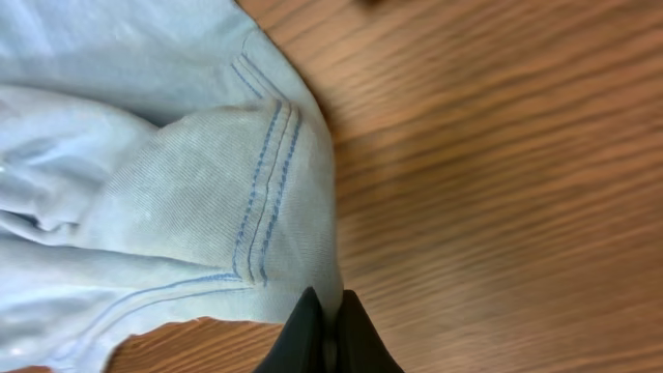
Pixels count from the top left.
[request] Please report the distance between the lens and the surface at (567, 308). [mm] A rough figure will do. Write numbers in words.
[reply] one hundred seventy-nine millimetres
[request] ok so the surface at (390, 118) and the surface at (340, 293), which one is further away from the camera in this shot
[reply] the surface at (390, 118)
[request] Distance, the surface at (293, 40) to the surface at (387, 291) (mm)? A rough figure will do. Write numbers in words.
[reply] one hundred forty-four millimetres
